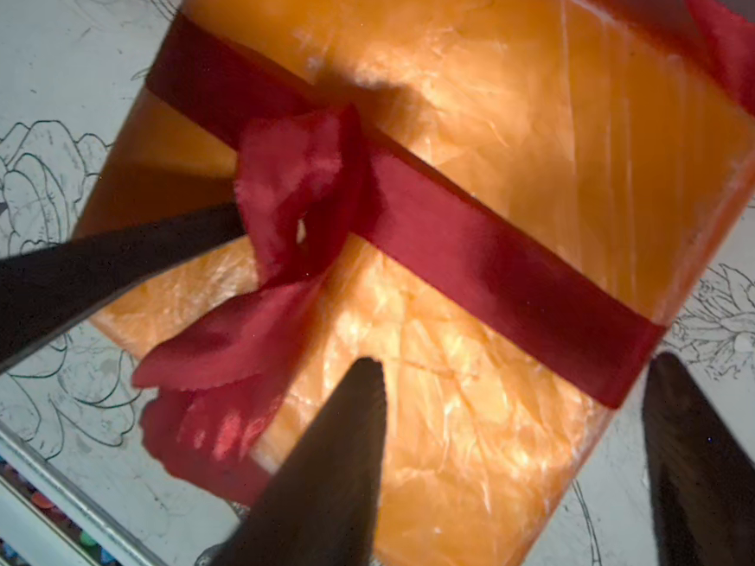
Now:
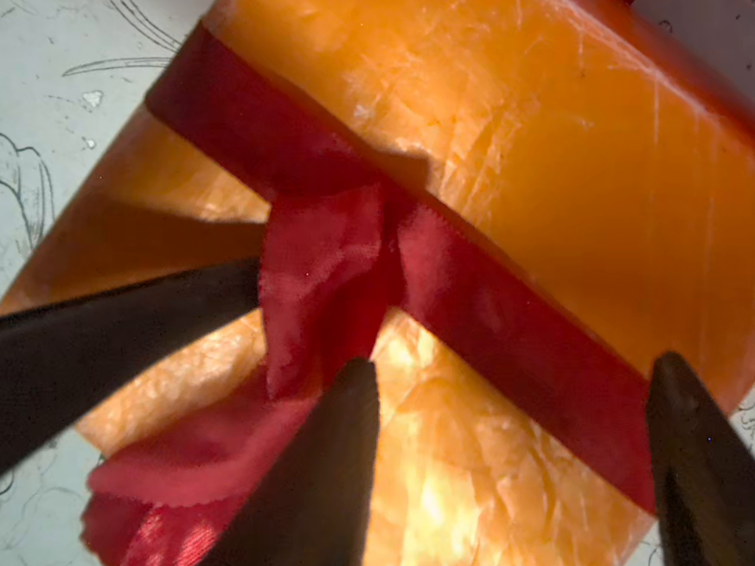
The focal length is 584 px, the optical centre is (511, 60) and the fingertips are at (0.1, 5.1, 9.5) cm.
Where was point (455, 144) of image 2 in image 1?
[391, 80]
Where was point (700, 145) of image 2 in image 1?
[609, 52]
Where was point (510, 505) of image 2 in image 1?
[475, 403]
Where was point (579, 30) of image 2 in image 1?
out of view
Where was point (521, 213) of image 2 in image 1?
[451, 134]
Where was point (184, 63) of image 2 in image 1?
[168, 44]
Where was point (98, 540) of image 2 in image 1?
[157, 432]
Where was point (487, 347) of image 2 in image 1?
[436, 260]
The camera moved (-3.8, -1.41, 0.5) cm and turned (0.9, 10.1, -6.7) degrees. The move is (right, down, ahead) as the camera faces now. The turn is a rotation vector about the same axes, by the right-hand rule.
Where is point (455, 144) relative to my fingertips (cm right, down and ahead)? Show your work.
In image 1: (391, 80)
Lens distortion: small
Corrected for the turn = (391, 80) rotated by (-0.9, -10.1, 6.7) degrees = (276, 69)
Parallax in x = 276 - 455 = -179 px
Pixels from centre = 276 - 511 = -235 px
Depth = (focal length × move right - pixels from centre × move ahead) / parallax = (584 × (-3.8) - (-235) × 0.5) / (-179) = (-2219.2 - (-117.5)) / (-179) = -2101.7 / (-179) = 11.7 cm
Right of the camera = (x - centre x) × depth / focal length = (455 - 511) × 11.7 / 584 = -1.1 cm
Down from the camera = (y - centre y) × depth / focal length = (144 - 60) × 11.7 / 584 = 1.7 cm
Offset = (right, down, depth) - fingertips = (-1.1, 1.7, 11.7) - (0.1, 5.1, 9.5) = (-1.2, -3.4, 2.2) cm
Between the fingers? no
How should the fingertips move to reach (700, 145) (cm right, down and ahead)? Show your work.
In image 1: (609, 52)
Lens distortion: small
Corrected for the turn = (609, 52) rotated by (-0.9, -10.1, 6.7) degrees = (505, 67)
Parallax in x = 505 - 700 = -195 px
Pixels from centre = 505 - 511 = -6 px
Depth = (focal length × move right - pixels from centre × move ahead) / parallax = (584 × (-3.8) - (-6) × 0.5) / (-195) = (-2219.2 - (-3)) / (-195) = -2216.2 / (-195) = 11.4 cm
Right of the camera = (x - centre x) × depth / focal length = (700 - 511) × 11.4 / 584 = 3.7 cm
Down from the camera = (y - centre y) × depth / focal length = (145 - 60) × 11.4 / 584 = 1.7 cm
Offset = (right, down, depth) - fingertips = (3.7, 1.7, 11.4) - (0.1, 5.1, 9.5) = (3.6, -3.4, 1.9) cm
Between the fingers? no
